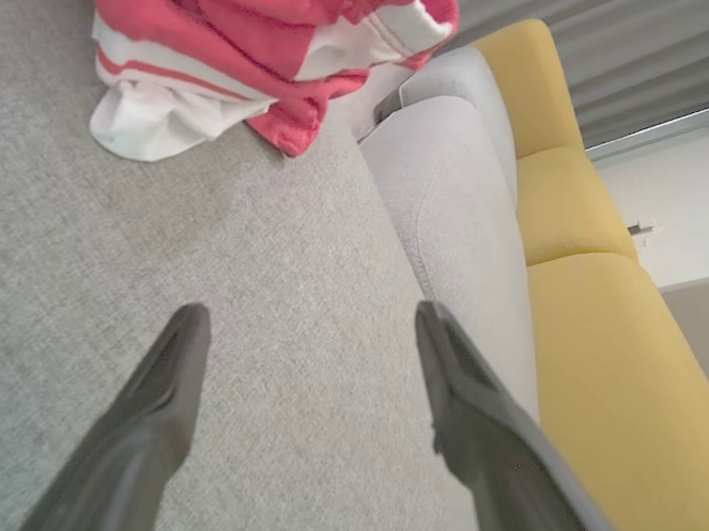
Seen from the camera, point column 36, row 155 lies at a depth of 0.134 m.
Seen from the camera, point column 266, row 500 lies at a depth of 0.176 m.
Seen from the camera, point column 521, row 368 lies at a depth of 0.879 m.
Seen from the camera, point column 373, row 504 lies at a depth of 0.238 m.
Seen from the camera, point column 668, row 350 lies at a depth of 1.177 m.
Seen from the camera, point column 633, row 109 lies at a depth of 3.406 m.
